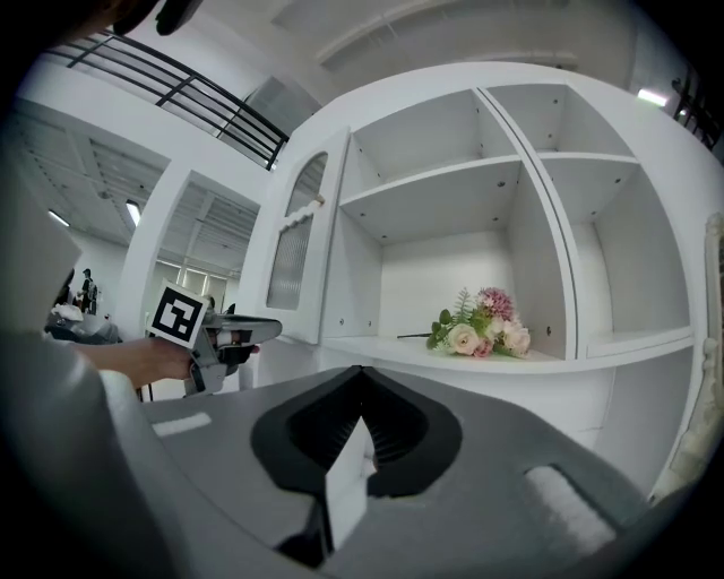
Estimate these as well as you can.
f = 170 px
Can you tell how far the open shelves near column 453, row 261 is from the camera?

43.0 centimeters

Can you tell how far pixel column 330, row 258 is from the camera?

36.0 centimeters

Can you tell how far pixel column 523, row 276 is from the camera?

27.6 centimeters

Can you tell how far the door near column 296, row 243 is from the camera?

43.6 centimeters

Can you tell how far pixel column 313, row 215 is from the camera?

39.7 centimeters

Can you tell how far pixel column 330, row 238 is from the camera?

37.2 centimeters

